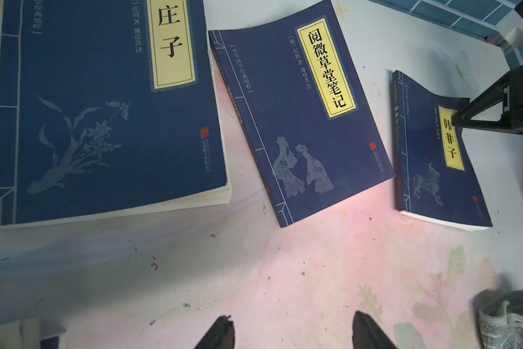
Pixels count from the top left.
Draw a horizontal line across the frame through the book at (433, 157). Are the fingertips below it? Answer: Yep.
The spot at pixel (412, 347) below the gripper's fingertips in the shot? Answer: Yep.
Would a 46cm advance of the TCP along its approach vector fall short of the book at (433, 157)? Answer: Nope.
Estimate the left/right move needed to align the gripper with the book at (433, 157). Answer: It comes to 17.9cm right.
